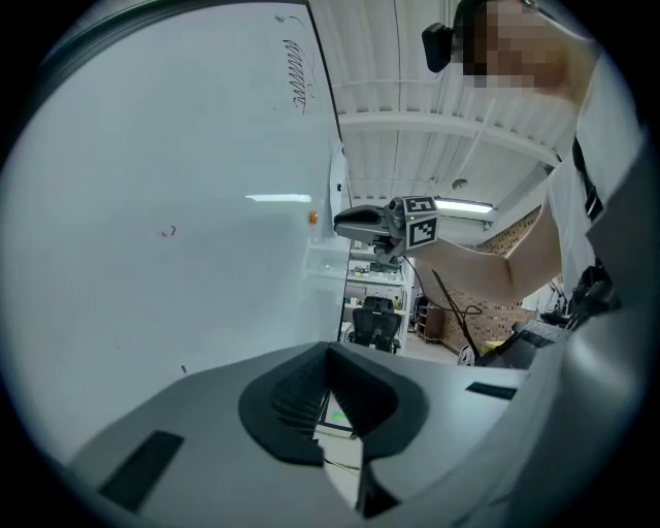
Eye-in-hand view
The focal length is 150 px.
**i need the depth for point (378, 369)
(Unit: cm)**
Roughly 6.7 centimetres

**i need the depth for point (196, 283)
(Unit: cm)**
Roughly 10.5 centimetres

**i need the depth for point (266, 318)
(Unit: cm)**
Roughly 21.9 centimetres

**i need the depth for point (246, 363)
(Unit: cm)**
Roughly 6.6 centimetres

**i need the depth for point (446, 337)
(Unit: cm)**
Roughly 374.1 centimetres

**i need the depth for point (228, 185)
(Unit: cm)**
Roughly 12.2 centimetres

